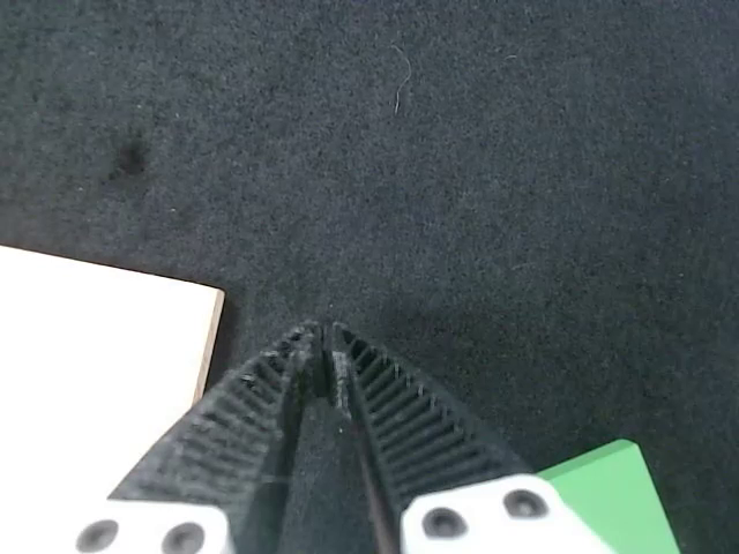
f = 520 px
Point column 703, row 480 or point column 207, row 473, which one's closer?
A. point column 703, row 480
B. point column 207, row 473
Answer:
B.
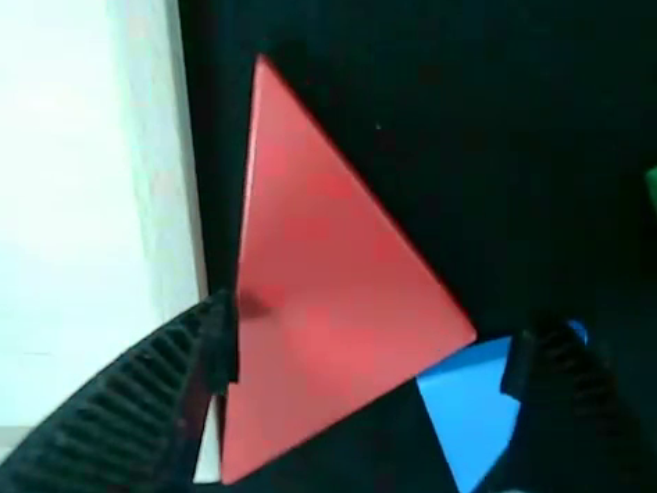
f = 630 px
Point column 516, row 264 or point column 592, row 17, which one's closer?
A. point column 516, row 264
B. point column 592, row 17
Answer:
B.
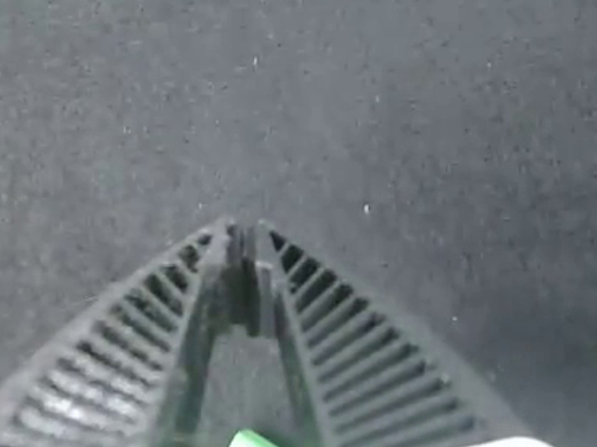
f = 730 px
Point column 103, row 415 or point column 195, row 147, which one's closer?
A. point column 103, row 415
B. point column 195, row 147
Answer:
A.
